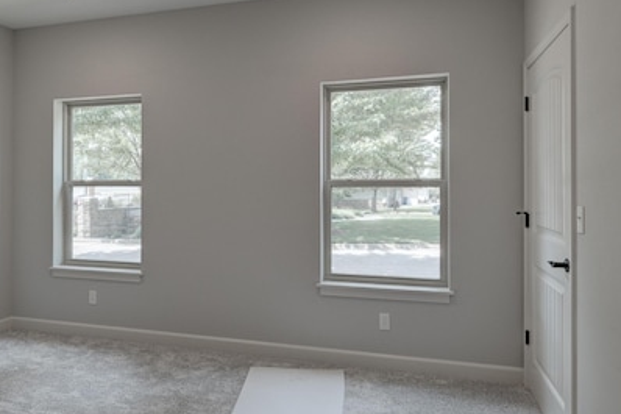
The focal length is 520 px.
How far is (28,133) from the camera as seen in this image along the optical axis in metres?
4.31

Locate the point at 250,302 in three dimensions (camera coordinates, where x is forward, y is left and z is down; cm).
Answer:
(397, 47, 72)

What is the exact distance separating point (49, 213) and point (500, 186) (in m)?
3.60

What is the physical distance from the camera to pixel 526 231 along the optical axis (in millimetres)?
3536

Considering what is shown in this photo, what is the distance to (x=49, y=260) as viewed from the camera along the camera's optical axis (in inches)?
171

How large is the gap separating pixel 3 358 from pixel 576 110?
3.94 m

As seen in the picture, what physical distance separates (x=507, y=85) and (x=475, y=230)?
3.20 ft

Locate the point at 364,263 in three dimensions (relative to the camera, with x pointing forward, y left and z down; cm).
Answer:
(392, -37, 40)

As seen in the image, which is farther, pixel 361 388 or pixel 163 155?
pixel 163 155

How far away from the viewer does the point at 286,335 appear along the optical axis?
393 centimetres

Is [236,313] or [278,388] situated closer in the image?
[278,388]

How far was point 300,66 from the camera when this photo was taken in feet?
12.4

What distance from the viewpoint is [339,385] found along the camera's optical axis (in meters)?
3.46

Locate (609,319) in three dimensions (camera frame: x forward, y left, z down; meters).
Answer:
(2.14, -1.09, 0.41)

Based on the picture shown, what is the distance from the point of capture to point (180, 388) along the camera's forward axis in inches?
129

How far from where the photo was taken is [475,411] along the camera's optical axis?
10.5 feet

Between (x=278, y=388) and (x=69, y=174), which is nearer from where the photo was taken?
(x=278, y=388)

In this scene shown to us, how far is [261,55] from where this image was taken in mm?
3850

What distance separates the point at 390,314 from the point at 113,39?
309 centimetres

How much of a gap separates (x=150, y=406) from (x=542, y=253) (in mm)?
2406

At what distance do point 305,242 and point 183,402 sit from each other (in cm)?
138
